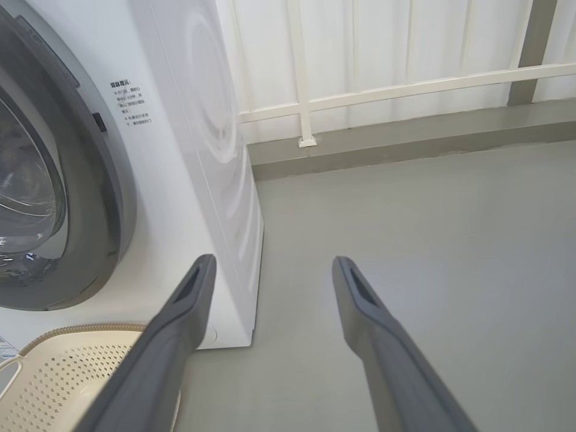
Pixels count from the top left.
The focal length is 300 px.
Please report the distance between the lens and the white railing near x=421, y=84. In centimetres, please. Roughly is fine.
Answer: 104 cm
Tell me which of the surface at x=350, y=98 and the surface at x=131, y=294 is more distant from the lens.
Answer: the surface at x=350, y=98
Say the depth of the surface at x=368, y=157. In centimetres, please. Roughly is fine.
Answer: 106 cm
